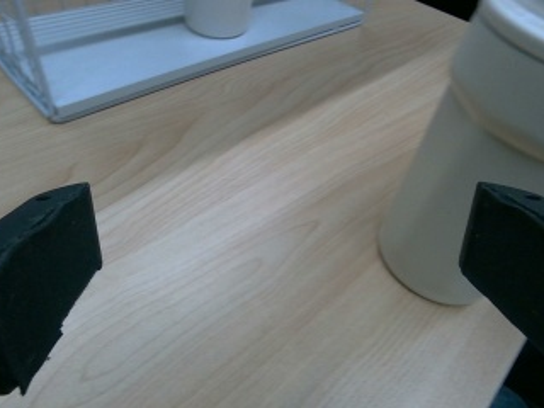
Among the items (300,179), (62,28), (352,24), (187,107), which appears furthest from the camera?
(352,24)

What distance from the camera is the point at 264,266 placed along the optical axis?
0.692ft

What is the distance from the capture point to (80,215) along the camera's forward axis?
73 millimetres

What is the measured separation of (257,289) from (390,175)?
14.6 cm

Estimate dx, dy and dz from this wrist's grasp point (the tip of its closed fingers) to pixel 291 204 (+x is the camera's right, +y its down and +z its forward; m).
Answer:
(0.008, -0.002, 0.135)

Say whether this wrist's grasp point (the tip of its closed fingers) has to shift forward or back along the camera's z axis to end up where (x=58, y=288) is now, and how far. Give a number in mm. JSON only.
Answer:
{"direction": "back", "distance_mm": 46}

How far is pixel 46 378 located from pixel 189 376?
0.061 meters

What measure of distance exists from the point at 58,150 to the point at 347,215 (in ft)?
0.661

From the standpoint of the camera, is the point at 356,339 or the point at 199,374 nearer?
the point at 199,374

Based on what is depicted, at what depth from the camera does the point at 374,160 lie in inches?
11.56

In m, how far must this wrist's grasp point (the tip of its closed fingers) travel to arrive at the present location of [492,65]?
0.090

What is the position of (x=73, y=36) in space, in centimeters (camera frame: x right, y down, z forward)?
(-17.8, -15.1, 32.1)

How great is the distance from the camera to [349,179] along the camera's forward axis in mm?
274

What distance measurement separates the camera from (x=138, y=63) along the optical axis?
307mm

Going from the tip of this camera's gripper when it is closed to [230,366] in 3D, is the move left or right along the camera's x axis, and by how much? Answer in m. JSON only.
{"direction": "left", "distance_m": 0.024}

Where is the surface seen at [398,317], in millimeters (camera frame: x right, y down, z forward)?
(68, 61, 203)

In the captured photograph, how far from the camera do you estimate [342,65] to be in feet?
1.305

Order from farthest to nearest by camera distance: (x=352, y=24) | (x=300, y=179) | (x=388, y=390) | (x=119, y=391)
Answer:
(x=352, y=24) > (x=300, y=179) > (x=388, y=390) > (x=119, y=391)

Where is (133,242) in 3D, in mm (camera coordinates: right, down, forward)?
(-79, 22, 207)

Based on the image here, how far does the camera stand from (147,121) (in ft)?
0.925

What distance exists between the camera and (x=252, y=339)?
0.594ft

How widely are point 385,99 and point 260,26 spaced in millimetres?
154

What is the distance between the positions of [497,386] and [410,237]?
83 millimetres

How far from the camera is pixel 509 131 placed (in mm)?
135

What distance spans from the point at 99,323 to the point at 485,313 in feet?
0.682

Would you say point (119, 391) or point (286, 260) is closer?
point (119, 391)
